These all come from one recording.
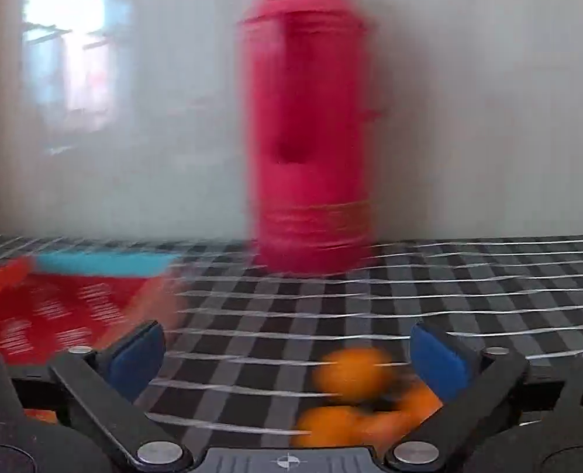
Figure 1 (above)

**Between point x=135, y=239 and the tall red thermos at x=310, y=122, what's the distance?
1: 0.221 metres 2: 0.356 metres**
2

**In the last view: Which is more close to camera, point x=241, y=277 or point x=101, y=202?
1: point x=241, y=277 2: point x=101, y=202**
1

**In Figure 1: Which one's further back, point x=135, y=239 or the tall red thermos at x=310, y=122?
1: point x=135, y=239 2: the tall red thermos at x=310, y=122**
1

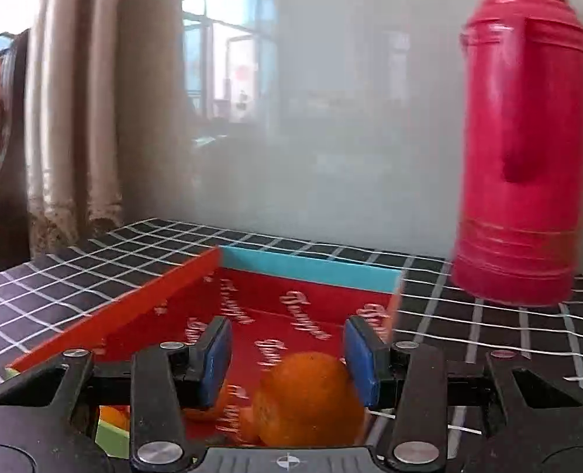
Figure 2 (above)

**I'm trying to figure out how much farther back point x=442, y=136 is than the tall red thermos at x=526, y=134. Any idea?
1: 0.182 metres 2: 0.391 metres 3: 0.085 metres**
1

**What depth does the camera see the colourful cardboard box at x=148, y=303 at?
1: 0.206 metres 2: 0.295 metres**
2

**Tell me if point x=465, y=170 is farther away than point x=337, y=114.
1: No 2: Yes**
1

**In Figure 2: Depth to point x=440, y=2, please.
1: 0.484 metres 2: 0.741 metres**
1

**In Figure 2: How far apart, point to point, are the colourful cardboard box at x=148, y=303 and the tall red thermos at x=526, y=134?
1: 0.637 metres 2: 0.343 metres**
2

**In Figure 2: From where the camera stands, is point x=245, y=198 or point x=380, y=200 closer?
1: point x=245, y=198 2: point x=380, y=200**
2

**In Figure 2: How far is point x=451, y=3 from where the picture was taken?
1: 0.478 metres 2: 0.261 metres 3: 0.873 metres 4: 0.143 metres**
1

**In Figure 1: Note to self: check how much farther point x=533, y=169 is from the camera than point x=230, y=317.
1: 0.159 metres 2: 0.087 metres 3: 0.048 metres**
1

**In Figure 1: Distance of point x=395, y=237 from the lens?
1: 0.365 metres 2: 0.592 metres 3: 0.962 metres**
2

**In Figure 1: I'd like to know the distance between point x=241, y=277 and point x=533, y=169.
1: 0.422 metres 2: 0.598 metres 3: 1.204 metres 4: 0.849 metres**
1

